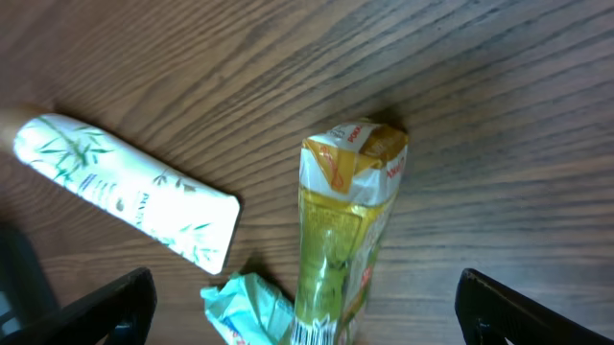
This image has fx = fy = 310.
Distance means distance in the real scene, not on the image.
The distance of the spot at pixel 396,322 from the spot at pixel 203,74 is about 8.4 in.
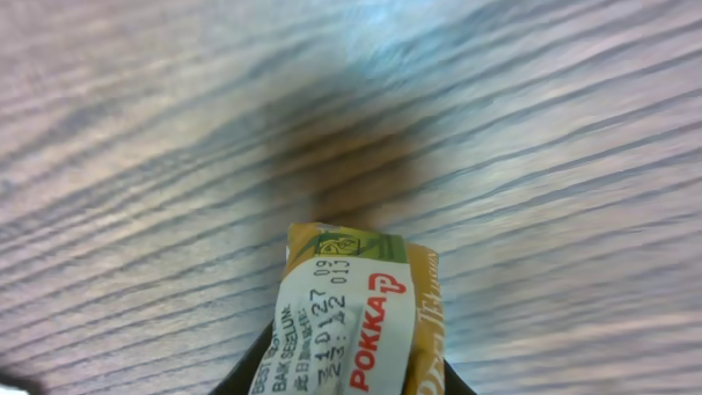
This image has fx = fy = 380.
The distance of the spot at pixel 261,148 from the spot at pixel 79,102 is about 2.5 in.
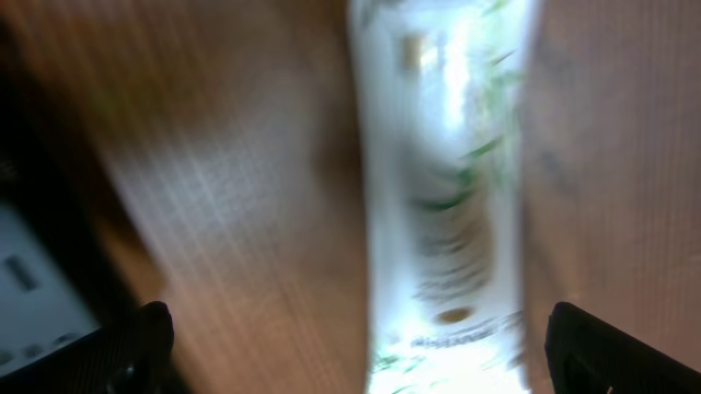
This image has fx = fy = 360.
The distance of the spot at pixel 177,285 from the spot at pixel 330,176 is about 3.8 in.
